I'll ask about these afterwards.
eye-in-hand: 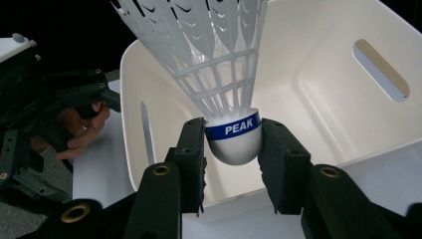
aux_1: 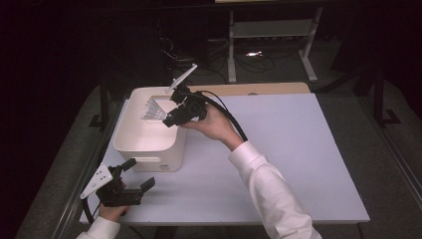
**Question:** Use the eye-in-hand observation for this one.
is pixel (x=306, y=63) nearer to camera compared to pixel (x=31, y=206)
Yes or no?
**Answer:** No.

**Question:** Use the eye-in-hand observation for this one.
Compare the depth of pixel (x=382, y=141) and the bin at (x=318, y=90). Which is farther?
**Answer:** I'd go with the bin at (x=318, y=90).

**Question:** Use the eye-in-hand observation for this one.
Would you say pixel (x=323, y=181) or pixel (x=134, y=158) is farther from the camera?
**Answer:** My answer is pixel (x=134, y=158).

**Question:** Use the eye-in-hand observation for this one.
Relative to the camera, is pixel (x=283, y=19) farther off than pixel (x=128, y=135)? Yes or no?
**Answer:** Yes.

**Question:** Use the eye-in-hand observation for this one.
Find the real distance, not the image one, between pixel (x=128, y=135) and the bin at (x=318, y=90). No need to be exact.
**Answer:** About 29 centimetres apart.

